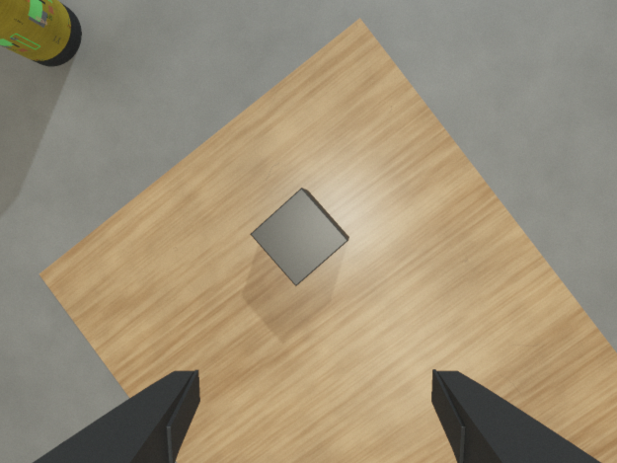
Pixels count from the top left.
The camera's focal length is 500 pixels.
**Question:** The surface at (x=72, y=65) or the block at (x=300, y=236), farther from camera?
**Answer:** the surface at (x=72, y=65)

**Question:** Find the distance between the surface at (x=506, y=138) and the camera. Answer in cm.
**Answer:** 36.1 centimetres

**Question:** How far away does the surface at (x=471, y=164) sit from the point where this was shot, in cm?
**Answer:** 36.2 centimetres

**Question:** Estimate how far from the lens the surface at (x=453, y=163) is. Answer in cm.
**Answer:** 36.3 centimetres

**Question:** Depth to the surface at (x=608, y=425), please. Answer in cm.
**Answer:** 36.0 centimetres

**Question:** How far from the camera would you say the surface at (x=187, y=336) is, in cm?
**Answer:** 38.7 centimetres

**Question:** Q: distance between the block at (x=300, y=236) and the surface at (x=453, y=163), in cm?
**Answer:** 12.6 centimetres

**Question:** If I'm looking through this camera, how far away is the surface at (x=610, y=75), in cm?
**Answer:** 35.2 centimetres

